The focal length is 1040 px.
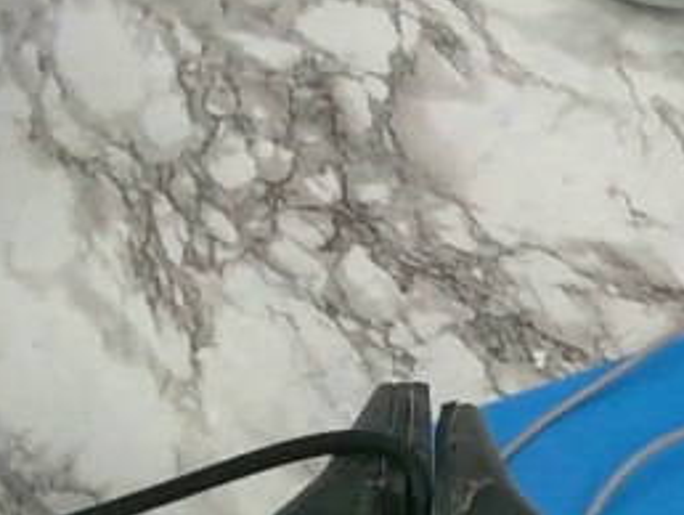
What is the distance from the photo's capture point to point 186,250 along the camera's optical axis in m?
0.49

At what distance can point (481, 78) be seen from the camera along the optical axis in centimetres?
52.0

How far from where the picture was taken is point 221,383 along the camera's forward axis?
45.4 centimetres

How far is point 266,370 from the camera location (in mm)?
454

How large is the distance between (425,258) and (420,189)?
0.122ft

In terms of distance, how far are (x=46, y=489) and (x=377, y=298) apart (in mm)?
158

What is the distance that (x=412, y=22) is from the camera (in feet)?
1.78

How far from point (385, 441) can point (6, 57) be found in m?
0.48

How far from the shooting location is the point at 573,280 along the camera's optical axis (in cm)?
46.0

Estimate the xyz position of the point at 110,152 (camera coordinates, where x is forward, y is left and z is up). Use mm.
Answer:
(518, 109, 50)

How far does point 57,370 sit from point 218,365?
6.9 cm

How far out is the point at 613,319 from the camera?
0.45 meters

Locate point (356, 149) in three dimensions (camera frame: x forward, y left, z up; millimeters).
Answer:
(506, -8, 51)

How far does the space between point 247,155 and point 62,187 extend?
0.287 ft

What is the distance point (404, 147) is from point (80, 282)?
161 mm

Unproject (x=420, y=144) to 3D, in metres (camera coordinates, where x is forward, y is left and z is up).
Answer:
(0.504, -0.039, 0.054)

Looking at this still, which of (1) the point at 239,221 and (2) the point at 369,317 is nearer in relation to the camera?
(2) the point at 369,317

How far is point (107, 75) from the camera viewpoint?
54.2 cm

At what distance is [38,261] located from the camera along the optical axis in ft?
1.61
